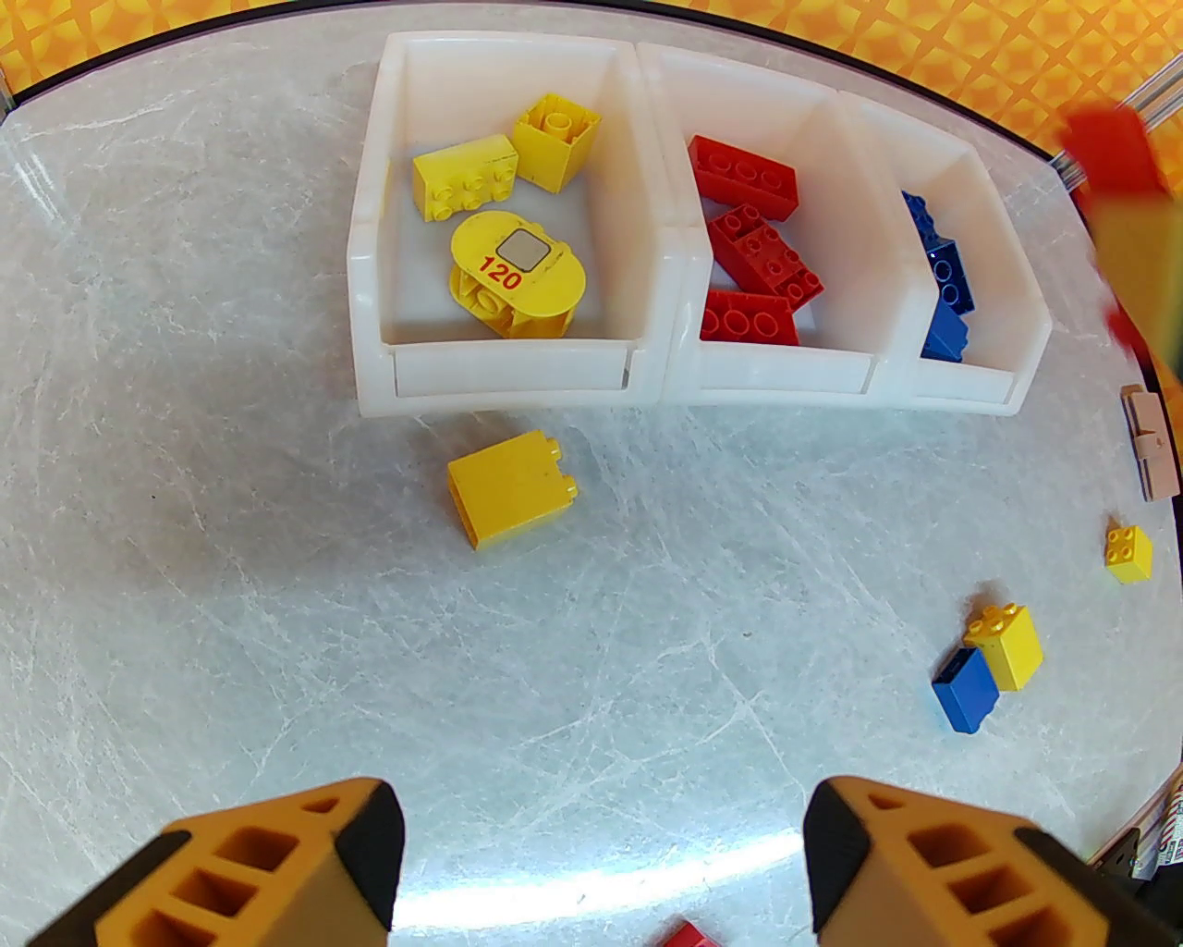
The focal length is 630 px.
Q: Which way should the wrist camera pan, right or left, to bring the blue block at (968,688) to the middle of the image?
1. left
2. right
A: 2
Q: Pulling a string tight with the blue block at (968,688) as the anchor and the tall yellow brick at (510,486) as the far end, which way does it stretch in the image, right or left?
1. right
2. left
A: 2
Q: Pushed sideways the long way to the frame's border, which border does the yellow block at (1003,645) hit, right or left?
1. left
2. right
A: 1
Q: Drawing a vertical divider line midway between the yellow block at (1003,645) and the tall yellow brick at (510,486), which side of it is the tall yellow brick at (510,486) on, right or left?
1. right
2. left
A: 2
